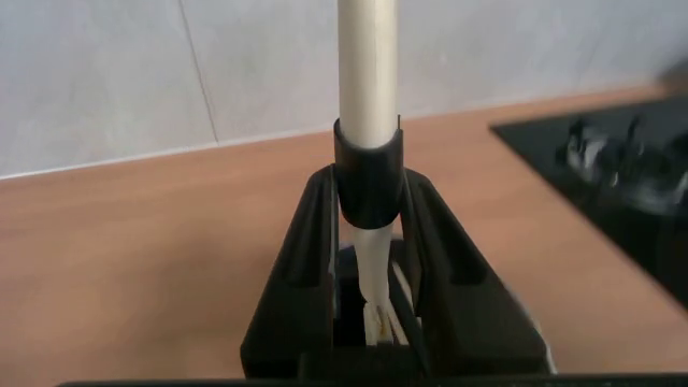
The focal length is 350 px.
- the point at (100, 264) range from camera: 40.8 cm
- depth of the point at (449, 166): 59.1 cm
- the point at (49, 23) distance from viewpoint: 43.2 cm
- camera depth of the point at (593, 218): 44.0 cm
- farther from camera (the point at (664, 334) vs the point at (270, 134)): The point at (270, 134)
